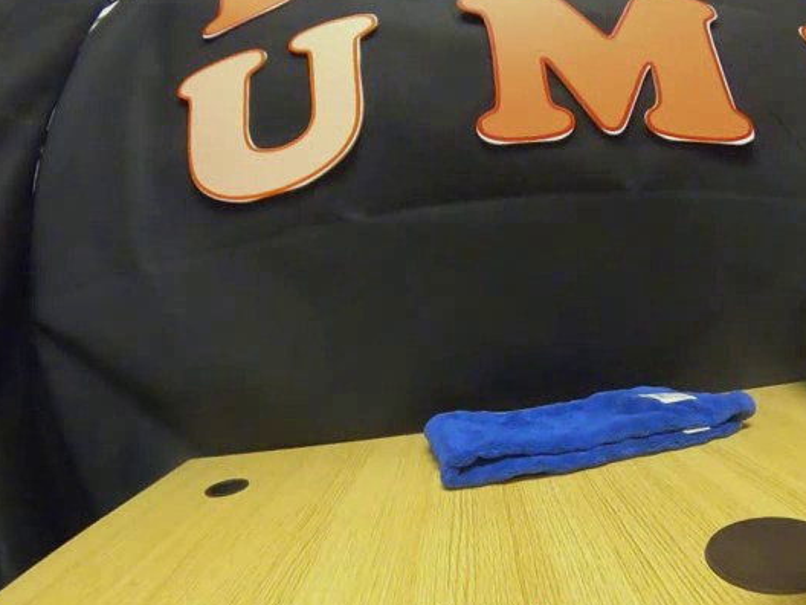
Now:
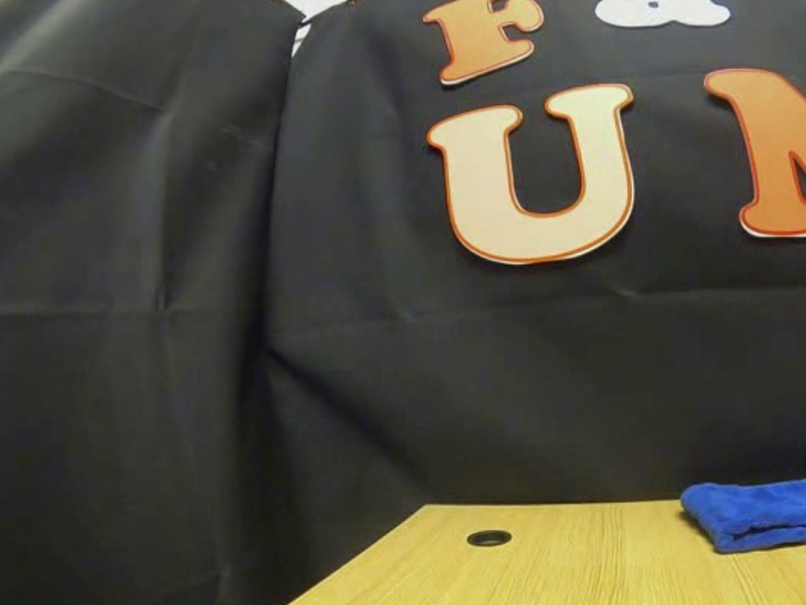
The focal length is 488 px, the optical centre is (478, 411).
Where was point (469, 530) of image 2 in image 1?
[211, 481]
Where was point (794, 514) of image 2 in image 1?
[534, 440]
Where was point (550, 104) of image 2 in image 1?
[294, 42]
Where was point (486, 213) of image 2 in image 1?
[220, 154]
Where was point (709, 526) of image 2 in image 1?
[440, 459]
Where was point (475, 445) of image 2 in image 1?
[219, 393]
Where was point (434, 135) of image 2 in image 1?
[184, 87]
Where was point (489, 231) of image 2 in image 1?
[221, 172]
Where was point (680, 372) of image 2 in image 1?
[409, 297]
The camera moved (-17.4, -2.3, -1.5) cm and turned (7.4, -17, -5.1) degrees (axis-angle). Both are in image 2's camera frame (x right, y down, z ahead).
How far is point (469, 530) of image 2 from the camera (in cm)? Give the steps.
Match in image 1: (211, 481)
Lens distortion: too large to triangulate
Depth by eye ≈ 67.8 cm
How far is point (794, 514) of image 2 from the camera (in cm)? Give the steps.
Match in image 1: (534, 440)
Lens distortion: too large to triangulate
Depth by eye ≈ 48.0 cm
